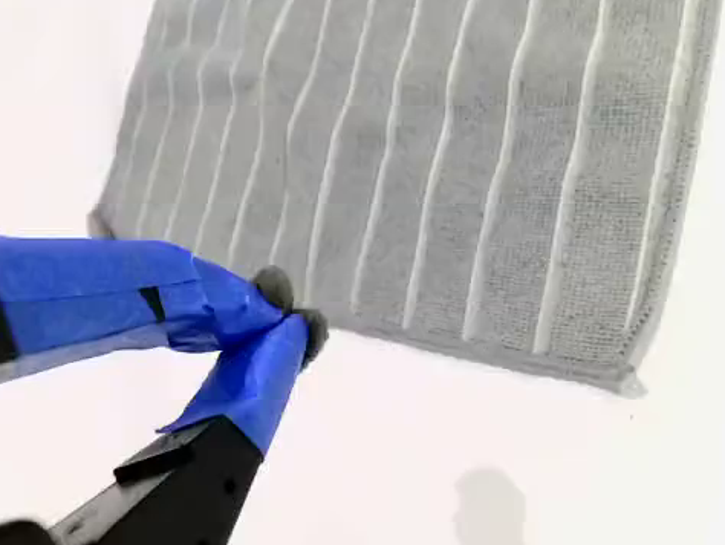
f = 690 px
<question>Could you tell me how far apart pixel (x=395, y=57) and pixel (x=54, y=407) really are?
A. 51 centimeters
B. 108 centimeters
C. 12 centimeters
D. 24 centimeters</question>
<answer>D. 24 centimeters</answer>
<question>Who is nearer to the camera, pixel (x=689, y=377) or pixel (x=396, y=331)?
A. pixel (x=689, y=377)
B. pixel (x=396, y=331)</question>
<answer>A. pixel (x=689, y=377)</answer>
<question>What's the range from the camera to pixel (x=395, y=57)?
A. 40 centimeters
B. 25 centimeters</question>
<answer>B. 25 centimeters</answer>
<question>How far back from the lens is pixel (x=508, y=484)?
A. 11 centimeters
B. 39 centimeters
C. 21 centimeters
D. 74 centimeters</question>
<answer>C. 21 centimeters</answer>
<question>the depth at pixel (x=403, y=230)?
A. 3 centimeters
B. 6 centimeters
C. 12 centimeters
D. 24 centimeters</question>
<answer>D. 24 centimeters</answer>
<question>In this image, is pixel (x=54, y=407) over 70 centimeters away from the camera?
A. Yes
B. No</question>
<answer>B. No</answer>
